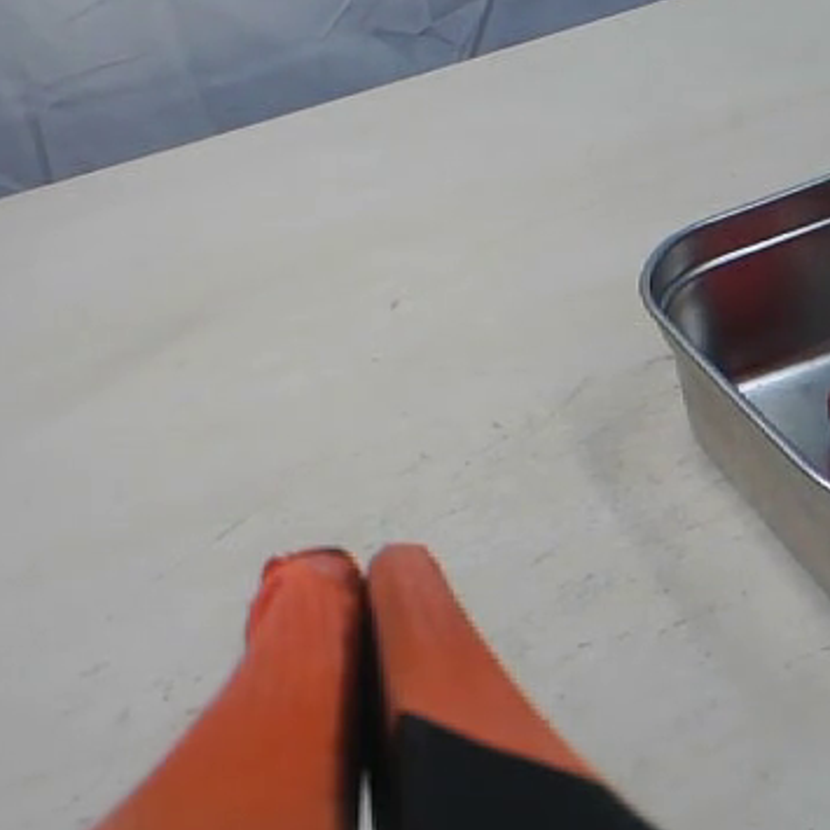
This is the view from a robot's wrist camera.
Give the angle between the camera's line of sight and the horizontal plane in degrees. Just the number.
38
